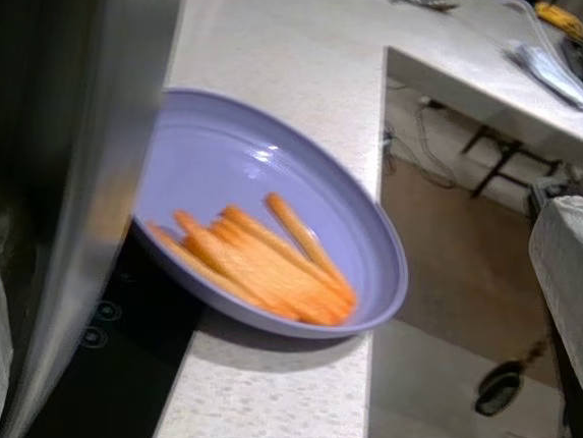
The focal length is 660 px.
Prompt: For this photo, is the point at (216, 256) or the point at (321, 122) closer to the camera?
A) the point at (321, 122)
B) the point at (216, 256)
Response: B)

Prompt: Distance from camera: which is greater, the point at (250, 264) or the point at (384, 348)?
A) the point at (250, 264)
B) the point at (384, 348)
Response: B)

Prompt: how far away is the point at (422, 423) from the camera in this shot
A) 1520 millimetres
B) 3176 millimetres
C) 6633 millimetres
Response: A)

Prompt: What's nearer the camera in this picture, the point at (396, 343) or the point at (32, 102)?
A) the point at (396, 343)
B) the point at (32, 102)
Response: B)

